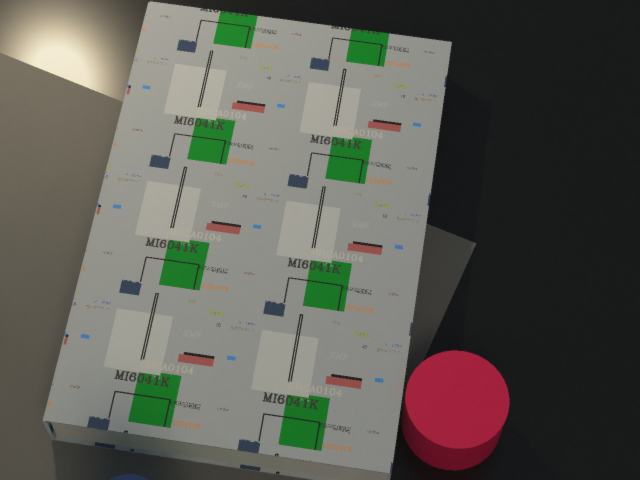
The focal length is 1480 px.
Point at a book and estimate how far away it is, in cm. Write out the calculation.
Location: (256, 247)
Edges: (214, 464), (277, 18)
Size in the image = √((277 − 214)² + (464 − 18)²) = 450 px
Actual size ≈ 24.7 cm
Distance = focal length × actual size / size in the image = 1480 × 24.7 / 450 = 81.2 cm
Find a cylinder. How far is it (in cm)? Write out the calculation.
Location: (454, 410)
Edges: (435, 466), (472, 353)
Size in the image = √((472 − 435)² + (466 − 353)²) = 119 px
Actual size ≈ 5.8 cm
Distance = focal length × actual size / size in the image = 1480 × 5.8 / 119 = 72.1 cm
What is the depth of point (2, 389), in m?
0.747
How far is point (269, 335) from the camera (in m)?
0.730
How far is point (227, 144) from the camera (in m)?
0.778
